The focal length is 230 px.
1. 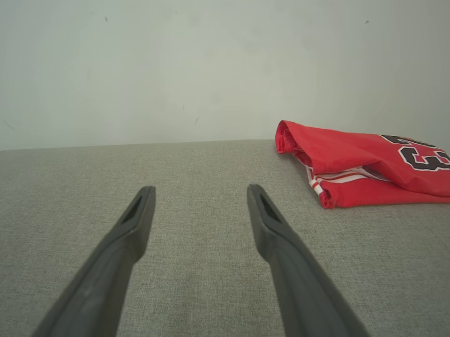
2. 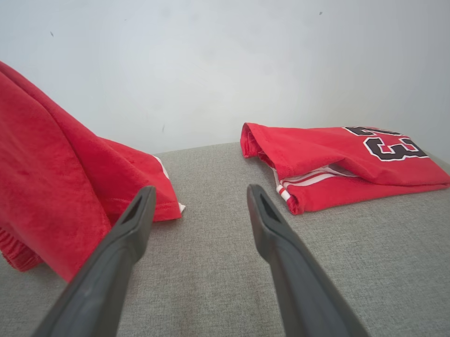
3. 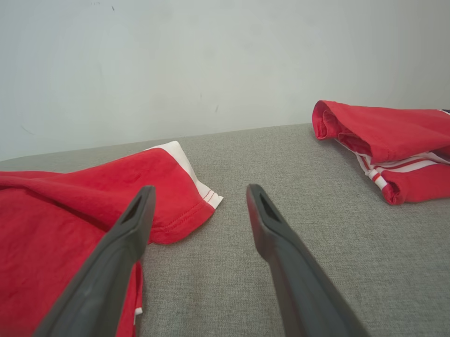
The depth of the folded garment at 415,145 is 21.2 cm.
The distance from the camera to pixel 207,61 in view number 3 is 51.2 cm.
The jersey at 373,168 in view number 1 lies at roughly 27.1 cm from the camera.
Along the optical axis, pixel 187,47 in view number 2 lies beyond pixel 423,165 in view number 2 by 22.5 cm.
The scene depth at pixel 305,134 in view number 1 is 33.4 cm.
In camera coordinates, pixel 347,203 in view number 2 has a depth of 24.4 cm.
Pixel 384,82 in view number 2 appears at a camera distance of 56.5 cm.
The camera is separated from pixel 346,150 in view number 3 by 29.8 cm.
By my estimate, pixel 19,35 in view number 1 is 51.9 cm from the camera.
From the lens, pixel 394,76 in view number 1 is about 54.2 cm away.
